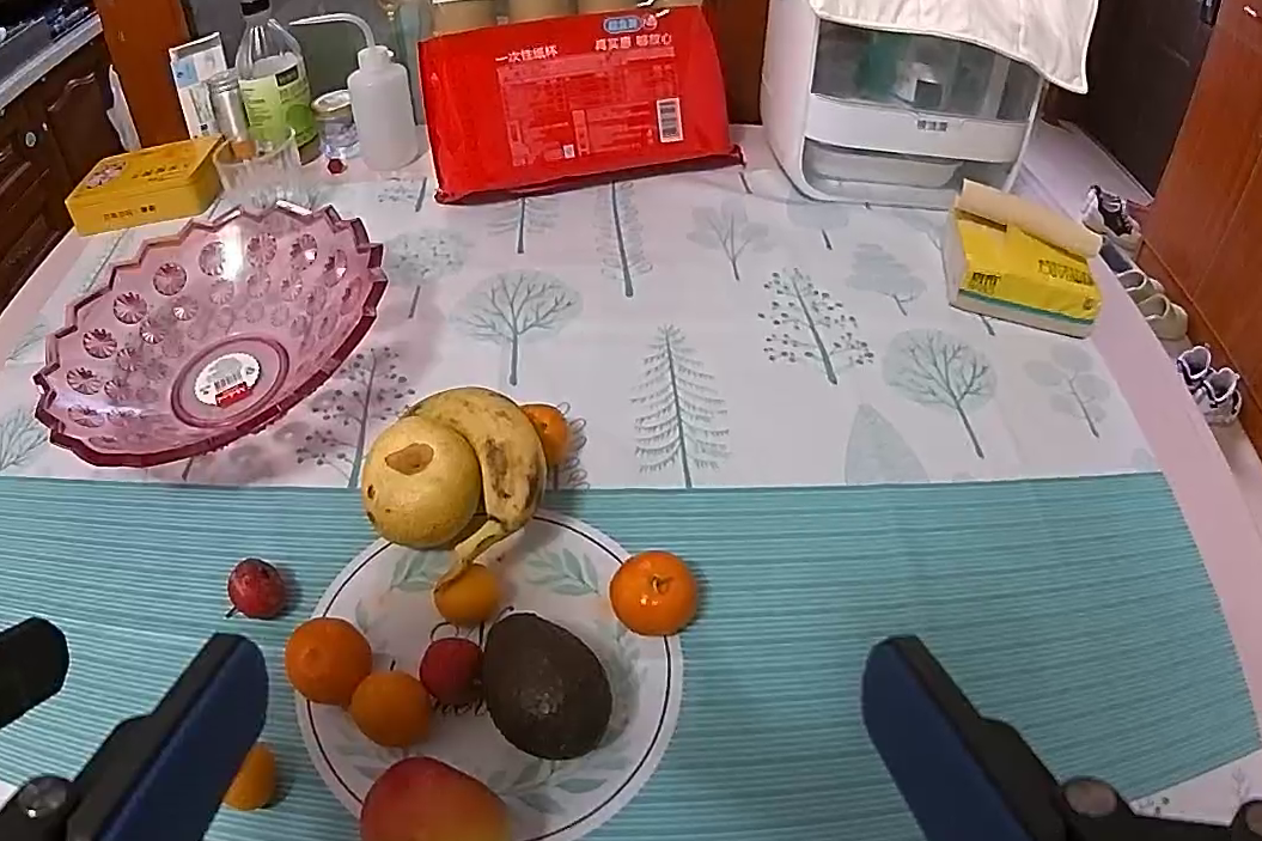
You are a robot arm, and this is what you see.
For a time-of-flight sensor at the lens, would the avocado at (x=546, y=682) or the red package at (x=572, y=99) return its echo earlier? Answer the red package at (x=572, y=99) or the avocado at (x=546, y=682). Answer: The avocado.
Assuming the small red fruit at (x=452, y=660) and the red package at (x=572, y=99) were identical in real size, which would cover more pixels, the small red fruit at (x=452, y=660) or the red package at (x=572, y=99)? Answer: The small red fruit.
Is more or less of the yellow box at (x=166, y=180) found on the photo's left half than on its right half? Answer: More.
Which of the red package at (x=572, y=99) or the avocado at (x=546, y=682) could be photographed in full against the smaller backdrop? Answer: The avocado.
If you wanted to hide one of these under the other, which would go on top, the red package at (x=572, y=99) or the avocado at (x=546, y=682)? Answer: The red package.
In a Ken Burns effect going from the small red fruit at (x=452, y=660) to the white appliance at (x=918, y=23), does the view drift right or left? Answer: Right.
